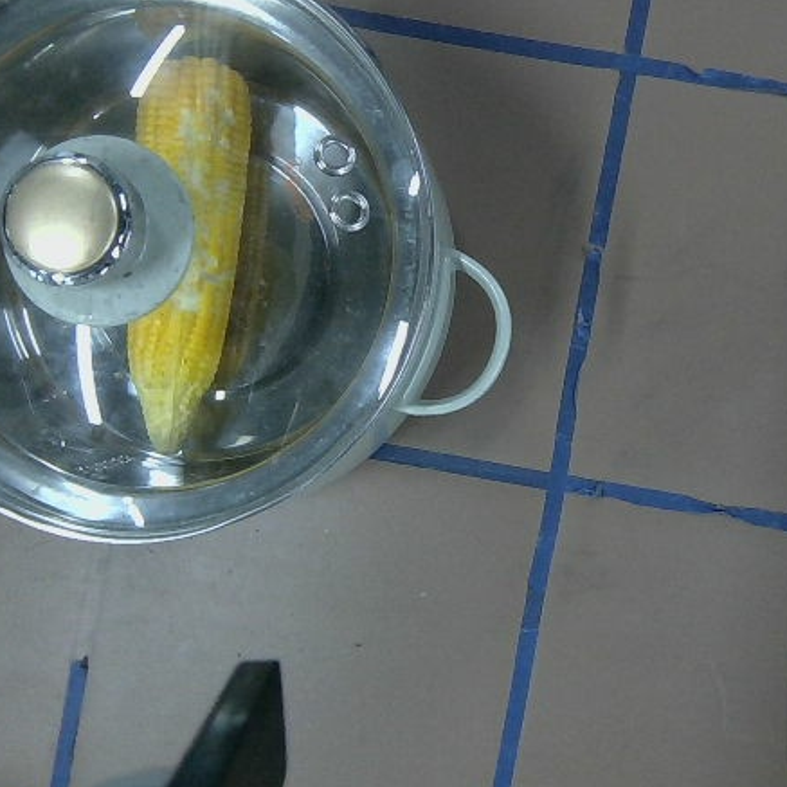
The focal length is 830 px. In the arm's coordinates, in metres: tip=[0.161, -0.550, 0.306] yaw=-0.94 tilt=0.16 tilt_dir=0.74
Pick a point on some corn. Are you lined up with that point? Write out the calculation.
Corn: at (197, 101)
Spot straight below the gripper: (505, 510)
Offset right in the image ≈ -0.137 m
Offset up in the image ≈ 0.197 m
Image right, in the arm's axes = (cos(yaw), sin(yaw)) = (cos(-0.94), sin(-0.94)) = (0.590, -0.808)
Image up, in the arm's axes = (-sin(yaw), cos(yaw)) = (0.808, 0.590)
Move = offset right * image right + offset up * image up = -0.137 * (0.590, -0.808) + 0.197 * (0.808, 0.590) = (0.078, 0.227) m
New position = tip + move = (0.161, -0.550) + (0.078, 0.227) = (0.239, -0.323) m
Distance to move = sqrt(0.078^2 + 0.227^2) = 0.240 m
Lined up (within 0.02 m)? 0.240 >= 0.02, so no
